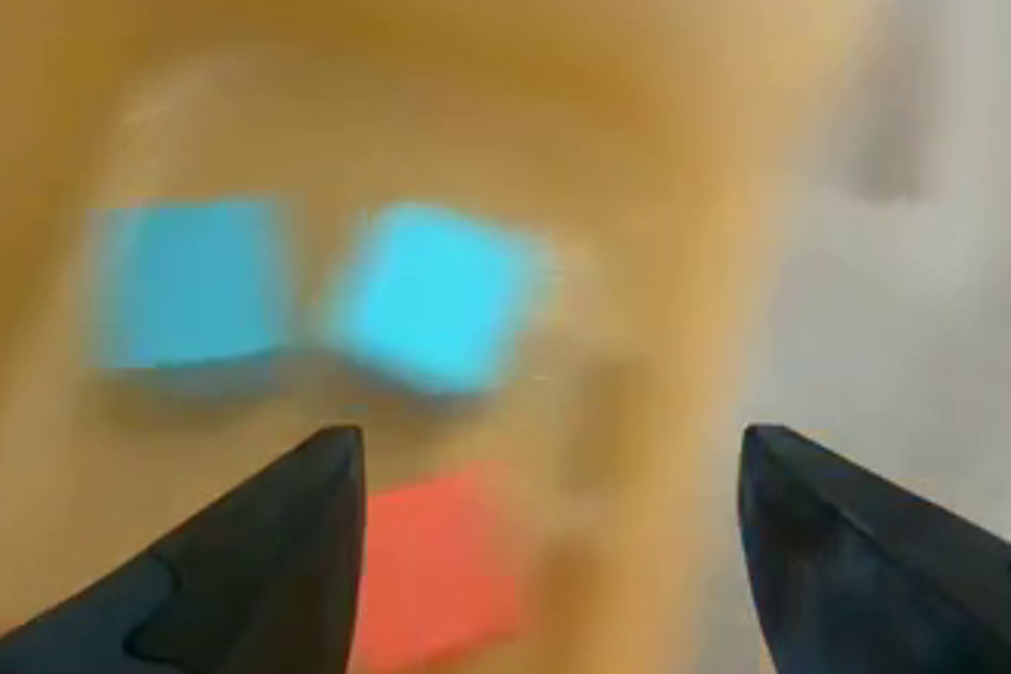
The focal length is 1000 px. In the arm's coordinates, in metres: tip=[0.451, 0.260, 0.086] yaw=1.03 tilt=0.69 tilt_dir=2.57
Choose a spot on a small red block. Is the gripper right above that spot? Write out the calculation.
Small red block: pixel (433, 571)
Where the gripper would land: (515, 555)
Offset right in the image ≈ -0.016 m
Offset up in the image ≈ -0.005 m
Image right, in the arm's axes = (cos(yaw), sin(yaw)) = (cos(1.03), sin(1.03)) = (0.515, 0.857)
Image up, in the arm's axes = (-sin(yaw), cos(yaw)) = (-0.857, 0.515)
Move = offset right × image right + offset up × image up = -0.016 × (0.515, 0.857) + (-0.005) × (-0.857, 0.515) = (-0.004, -0.016) m
Goal = tip + move = (0.451, 0.260) + (-0.004, -0.016) = (0.447, 0.244) m
Distance to move = √((-0.004)² + (-0.016)²) = 0.016 m
Lined up (within 0.02 m)? 0.016 < 0.02, so yes
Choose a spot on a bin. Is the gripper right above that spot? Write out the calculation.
Bin: pixel (773, 111)
Where the gripper would land: (515, 555)
Offset right in the image ≈ 0.043 m
Offset up in the image ≈ 0.070 m
Image right, in the arm's axes = (cos(yaw), sin(yaw)) = (cos(1.03), sin(1.03)) = (0.515, 0.857)
Image up, in the arm's axes = (-sin(yaw), cos(yaw)) = (-0.857, 0.515)
Move = offset right × image right + offset up × image up = 0.043 × (0.515, 0.857) + 0.070 × (-0.857, 0.515) = (-0.038, 0.073) m
Goal = tip + move = (0.451, 0.260) + (-0.038, 0.073) = (0.413, 0.333) m
Distance to move = √((-0.038)² + 0.073²) = 0.082 m
Lined up (within 0.02 m)? 0.082 ≥ 0.02, so no
